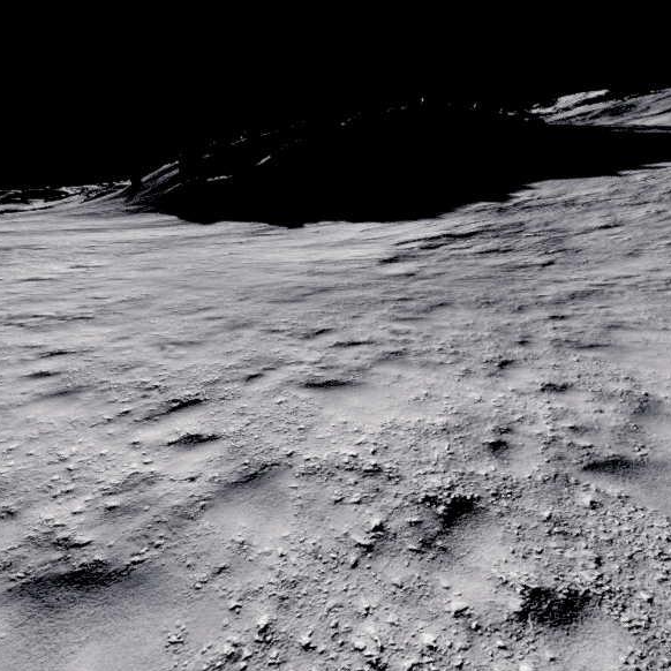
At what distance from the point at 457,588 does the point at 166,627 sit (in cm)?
233

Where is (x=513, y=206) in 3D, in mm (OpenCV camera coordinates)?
(13921, -10133, 29019)

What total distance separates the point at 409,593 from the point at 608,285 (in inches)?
517

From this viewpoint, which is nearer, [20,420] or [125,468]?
[125,468]

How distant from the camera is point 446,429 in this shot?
5279 millimetres

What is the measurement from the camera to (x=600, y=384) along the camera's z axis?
6.58 m

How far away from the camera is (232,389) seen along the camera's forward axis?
633cm

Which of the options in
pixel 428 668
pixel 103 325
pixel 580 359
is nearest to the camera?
pixel 428 668

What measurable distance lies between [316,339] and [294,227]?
26683 mm

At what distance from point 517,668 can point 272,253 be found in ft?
68.4

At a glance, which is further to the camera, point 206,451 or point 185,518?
point 206,451

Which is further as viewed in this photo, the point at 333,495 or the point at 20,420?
the point at 20,420

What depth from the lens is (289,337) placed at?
29.1 feet

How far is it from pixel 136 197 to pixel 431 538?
77.2 metres

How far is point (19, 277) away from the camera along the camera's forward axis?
1614 cm

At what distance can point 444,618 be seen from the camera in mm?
2983

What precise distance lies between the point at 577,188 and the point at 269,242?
27.3 meters

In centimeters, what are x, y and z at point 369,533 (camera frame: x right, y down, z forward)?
(32, 191, 366)

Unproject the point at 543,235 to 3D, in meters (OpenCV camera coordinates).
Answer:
(11.34, -5.49, 20.33)

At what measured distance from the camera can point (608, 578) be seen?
132 inches

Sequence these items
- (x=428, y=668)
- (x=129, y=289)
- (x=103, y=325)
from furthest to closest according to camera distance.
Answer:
(x=129, y=289) > (x=103, y=325) > (x=428, y=668)

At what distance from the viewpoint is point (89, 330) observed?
928cm

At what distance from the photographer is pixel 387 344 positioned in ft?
27.5
